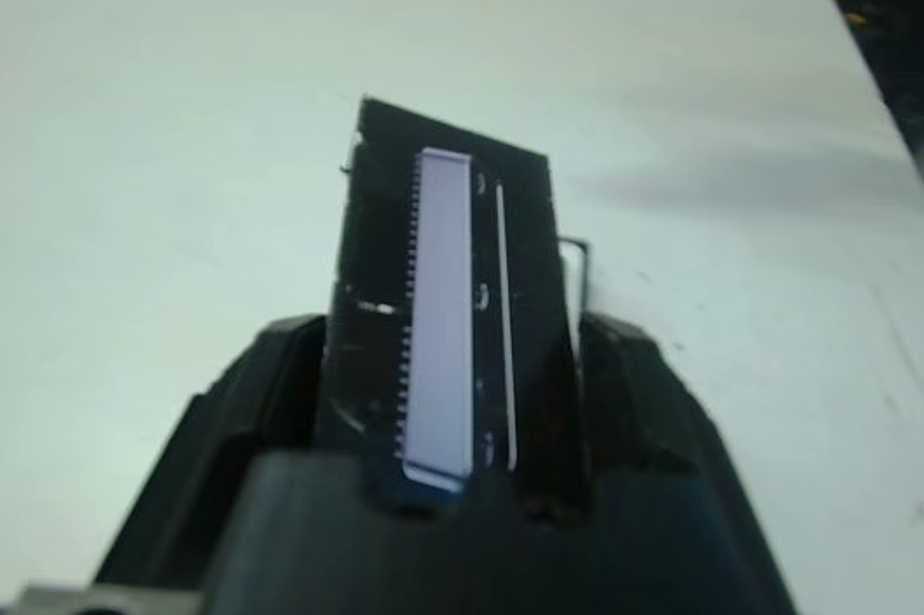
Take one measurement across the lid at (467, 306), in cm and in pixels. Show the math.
True size ≈ 5.0 cm
Edges: (330, 306), (565, 306)
Size in the image = 565 − 330 = 235 px
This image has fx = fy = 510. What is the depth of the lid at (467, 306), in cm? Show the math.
Depth = focal length × true size / size in the image = 510 × 5.0 / 235 = 10.9 cm
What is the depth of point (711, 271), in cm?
26.1
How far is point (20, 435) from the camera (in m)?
0.197
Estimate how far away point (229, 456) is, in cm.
7.2
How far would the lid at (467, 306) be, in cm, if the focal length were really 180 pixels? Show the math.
Depth = focal length × true size / size in the image = 180 × 5.0 / 235 = 3.8 cm
